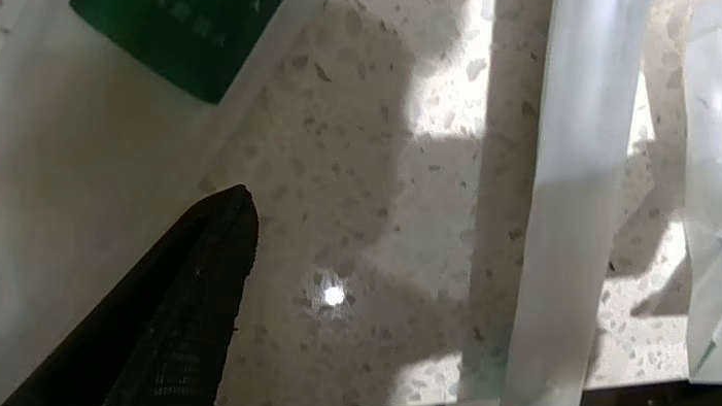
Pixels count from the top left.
Input: Depth to the spot at pixel <258, 265>, please.
Output: I'd say 142 millimeters.
Input: Depth to the spot at pixel <376, 171>, please.
Output: I'd say 136 millimeters.
Input: Depth to the spot at pixel <569, 269>, please.
Output: I'd say 127 millimeters.
Input: Depth to the spot at pixel <426, 143>, please.
Output: I'd say 135 millimeters.
